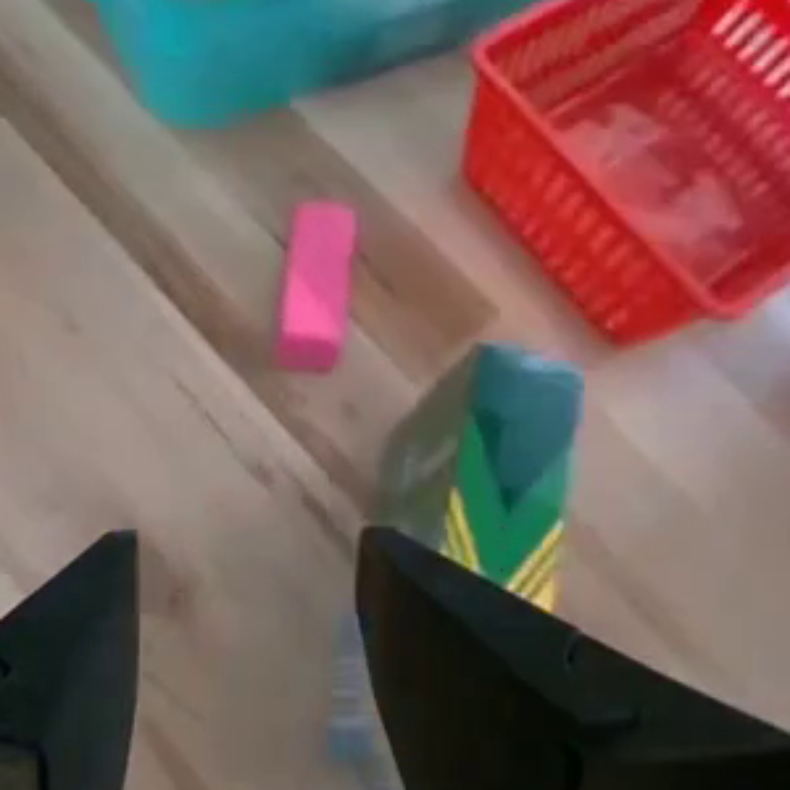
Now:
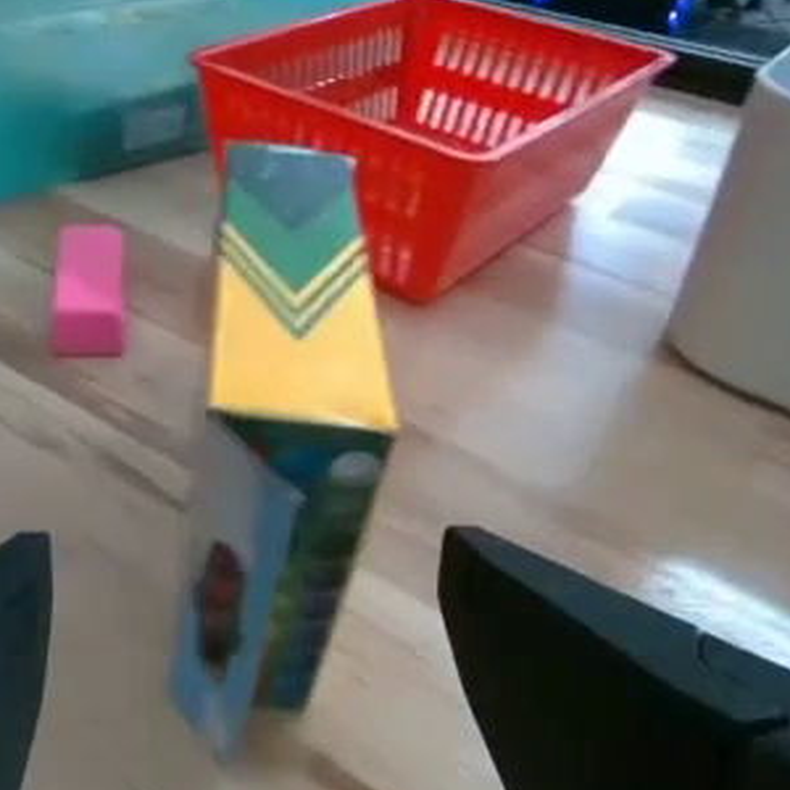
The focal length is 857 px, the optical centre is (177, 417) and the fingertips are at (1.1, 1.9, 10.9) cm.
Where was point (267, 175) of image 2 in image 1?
[507, 411]
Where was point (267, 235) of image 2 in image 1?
[484, 516]
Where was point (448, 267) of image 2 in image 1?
[657, 337]
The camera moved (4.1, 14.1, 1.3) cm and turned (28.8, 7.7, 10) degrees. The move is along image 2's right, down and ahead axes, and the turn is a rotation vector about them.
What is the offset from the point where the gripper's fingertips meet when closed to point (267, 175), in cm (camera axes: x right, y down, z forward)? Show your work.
In image 1: (507, 411)
Lens distortion: small
Without the rotation = (507, 411) rotated by (-28.8, -7.7, -10) degrees = (442, 812)
Parallax in y = 812 - 175 = 637 px
Pixels from centre = 812 - 417 = 395 px
Depth = (focal length * move down - pixels from centre * move ahead) / parallax = (857 * 14.1 - 395 * 1.3) / 637 = (12083.7 - 513.5) / 637 = 11570.2 / 637 = 18.2 cm
Right of the camera = (x - centre x) * depth / focal length = (267 - 177) * 18.2 / 857 = 1.9 cm
Down from the camera = (y - centre y) * depth / focal length = (175 - 417) * 18.2 / 857 = -5.1 cm
From the fingertips = (right, down, depth) - fingertips = (1.9, -5.1, 18.2) - (1.1, 1.9, 10.9) = (0.8, -7.0, 7.3) cm
Is that point where the fingertips would close? no
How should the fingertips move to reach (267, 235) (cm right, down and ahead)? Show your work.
In image 1: (484, 516)
Lens distortion: small
Without the rotation = (484, 516) rotated by (-28.8, -7.7, -10) degrees = (459, 947)
Parallax in y = 947 - 235 = 712 px
Pixels from centre = 947 - 417 = 530 px
Depth = (focal length * move down - pixels from centre * move ahead) / parallax = (857 * 14.1 - 530 * 1.3) / 712 = (12083.7 - 689) / 712 = 11394.7 / 712 = 16.0 cm
Right of the camera = (x - centre x) * depth / focal length = (267 - 177) * 16.0 / 857 = 1.7 cm
Down from the camera = (y - centre y) * depth / focal length = (235 - 417) * 16.0 / 857 = -3.4 cm
From the fingertips = (right, down, depth) - fingertips = (1.7, -3.4, 16.0) - (1.1, 1.9, 10.9) = (0.6, -5.3, 5.1) cm
Is that point where the fingertips would close? no
